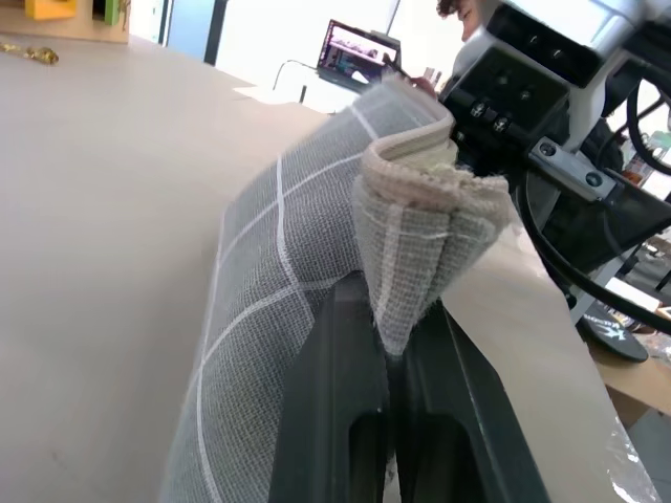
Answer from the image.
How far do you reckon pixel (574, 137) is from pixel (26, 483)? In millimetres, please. Roughly 220 millimeters in a straight line.
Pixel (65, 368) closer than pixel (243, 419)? no
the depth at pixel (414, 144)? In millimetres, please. That's 82 millimeters.
